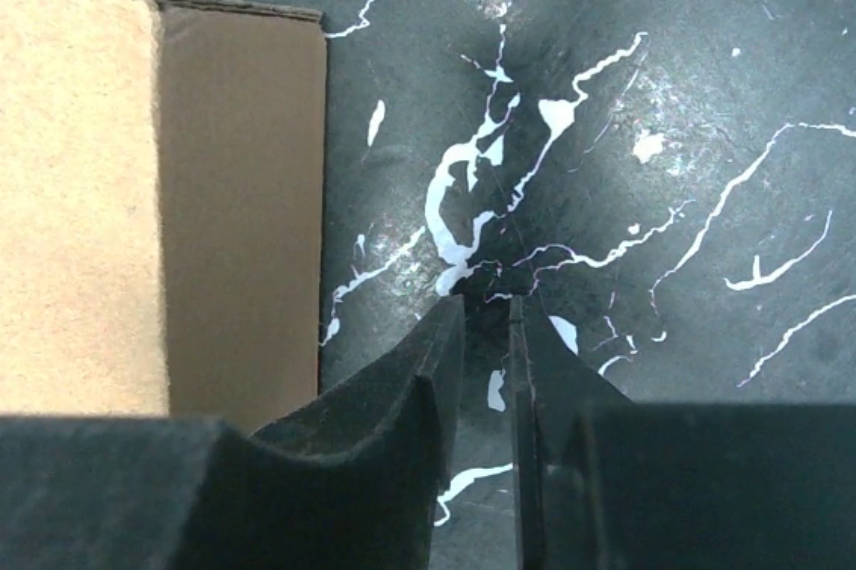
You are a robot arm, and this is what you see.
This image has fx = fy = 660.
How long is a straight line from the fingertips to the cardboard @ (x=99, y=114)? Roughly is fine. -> 3 inches
